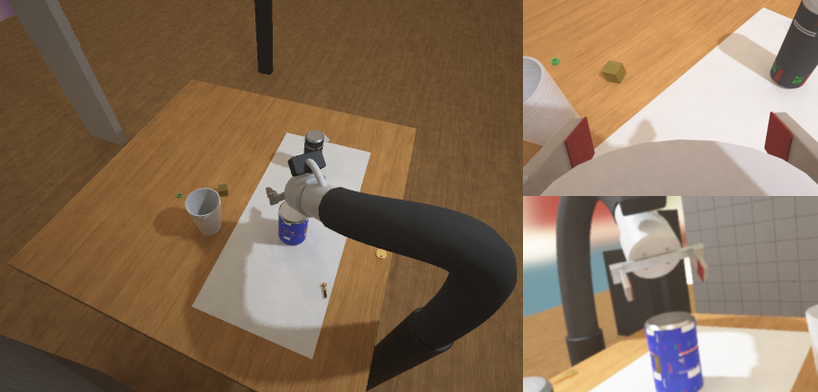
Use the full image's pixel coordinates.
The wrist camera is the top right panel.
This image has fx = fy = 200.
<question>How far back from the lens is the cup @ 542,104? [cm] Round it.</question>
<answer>~22cm</answer>
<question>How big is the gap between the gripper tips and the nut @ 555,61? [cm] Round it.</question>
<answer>~36cm</answer>
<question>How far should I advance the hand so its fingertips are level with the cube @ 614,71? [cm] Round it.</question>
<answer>~22cm</answer>
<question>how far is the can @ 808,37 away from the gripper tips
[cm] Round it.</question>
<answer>~21cm</answer>
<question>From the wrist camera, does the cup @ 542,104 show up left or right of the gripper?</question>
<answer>Left</answer>
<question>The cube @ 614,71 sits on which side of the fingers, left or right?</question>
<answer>Left</answer>
